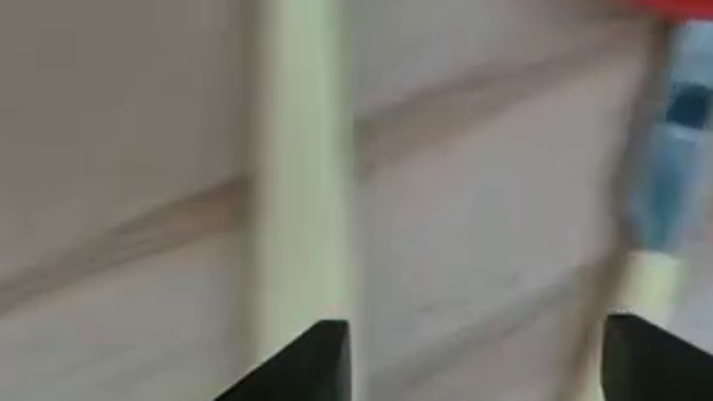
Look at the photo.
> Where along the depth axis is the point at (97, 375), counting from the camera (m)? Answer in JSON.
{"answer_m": 0.124}
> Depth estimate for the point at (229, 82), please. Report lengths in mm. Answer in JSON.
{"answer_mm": 120}
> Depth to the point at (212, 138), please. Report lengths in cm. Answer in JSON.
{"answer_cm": 12.1}
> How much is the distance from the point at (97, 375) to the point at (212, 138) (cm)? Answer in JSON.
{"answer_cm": 4.0}
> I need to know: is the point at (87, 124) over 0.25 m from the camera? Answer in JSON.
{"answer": false}
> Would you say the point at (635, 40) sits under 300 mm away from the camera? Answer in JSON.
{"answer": true}
